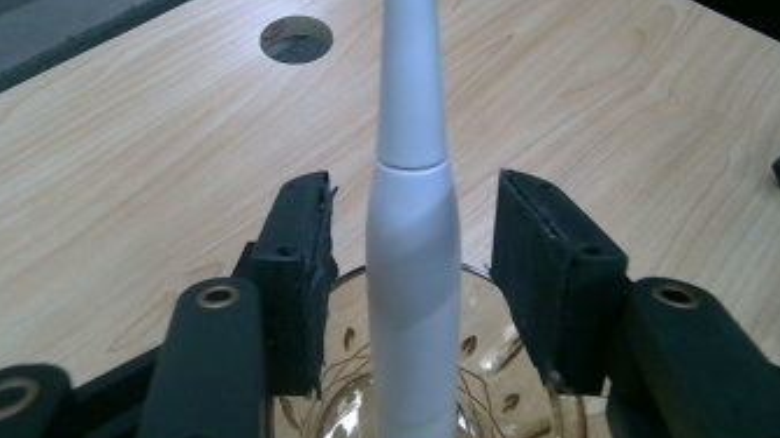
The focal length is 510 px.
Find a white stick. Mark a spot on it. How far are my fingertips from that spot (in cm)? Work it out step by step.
Where the fingertips would meet: pixel (404, 217), depth ≈ 11.4 cm
White stick: pixel (413, 224), depth ≈ 9.1 cm
Ahead = object depth − fingertip depth = 9.1 − 11.4 = -2.3 cm
Right of the fingertips ≈ 0.0 cm
Down from the fingertips ≈ 0.0 cm
Total distance = √(ahead² + right² + down²) = √((-2.3)² + 0.0² + 0.0²) = 2.3 cm
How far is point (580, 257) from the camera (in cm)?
7.2
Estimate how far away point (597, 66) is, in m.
0.334
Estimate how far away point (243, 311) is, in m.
0.066
